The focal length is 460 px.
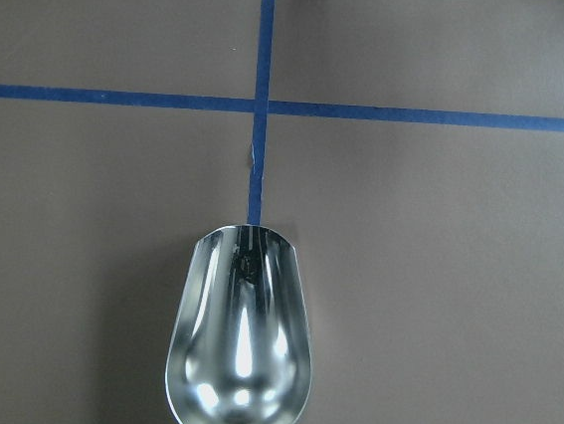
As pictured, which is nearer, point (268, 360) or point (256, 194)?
point (268, 360)

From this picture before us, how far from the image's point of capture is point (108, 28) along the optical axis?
1.130 feet

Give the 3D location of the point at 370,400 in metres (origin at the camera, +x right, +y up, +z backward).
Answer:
(0.067, -0.142, -0.347)

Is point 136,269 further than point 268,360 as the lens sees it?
Yes

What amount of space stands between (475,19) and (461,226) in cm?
15.7

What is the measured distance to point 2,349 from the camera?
35.0 cm

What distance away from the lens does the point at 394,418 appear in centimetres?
34.7

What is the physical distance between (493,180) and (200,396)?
264mm

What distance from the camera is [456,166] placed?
0.34 metres

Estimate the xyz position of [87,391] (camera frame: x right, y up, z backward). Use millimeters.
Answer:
(-145, -134, -349)

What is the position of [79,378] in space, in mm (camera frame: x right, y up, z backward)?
(-151, -124, -349)

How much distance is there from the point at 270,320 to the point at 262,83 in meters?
0.17

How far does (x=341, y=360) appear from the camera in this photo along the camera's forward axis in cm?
34.7

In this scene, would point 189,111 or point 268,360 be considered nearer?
point 268,360

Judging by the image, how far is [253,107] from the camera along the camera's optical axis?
0.34m

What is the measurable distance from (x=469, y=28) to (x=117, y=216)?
30.0 centimetres

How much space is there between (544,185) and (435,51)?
0.13 metres

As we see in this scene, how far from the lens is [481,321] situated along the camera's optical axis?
345mm

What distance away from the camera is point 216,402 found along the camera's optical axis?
321 millimetres

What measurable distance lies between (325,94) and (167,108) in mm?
119

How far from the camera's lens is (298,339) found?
327mm
